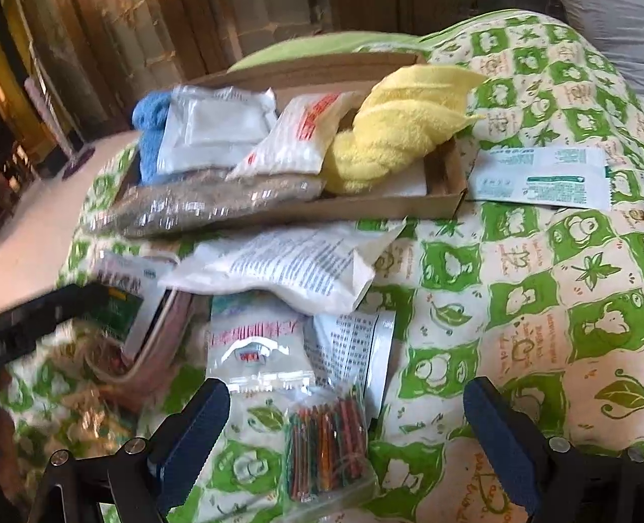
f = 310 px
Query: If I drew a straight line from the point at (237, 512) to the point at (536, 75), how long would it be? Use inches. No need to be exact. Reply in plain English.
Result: The real-world distance between the point at (237, 512) and the point at (536, 75) is approximately 16 inches.
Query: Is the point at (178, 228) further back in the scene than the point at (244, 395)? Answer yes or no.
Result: yes
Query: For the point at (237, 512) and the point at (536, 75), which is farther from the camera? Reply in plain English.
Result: For the point at (237, 512) versus the point at (536, 75), the deeper object is the point at (536, 75).
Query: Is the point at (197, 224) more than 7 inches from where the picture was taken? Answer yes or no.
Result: yes
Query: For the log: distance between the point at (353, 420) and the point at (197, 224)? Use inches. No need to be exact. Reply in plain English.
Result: In the real scene, the point at (353, 420) and the point at (197, 224) are separated by 7 inches, point to point.
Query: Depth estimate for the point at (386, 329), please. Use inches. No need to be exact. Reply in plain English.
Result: The depth of the point at (386, 329) is 8 inches.
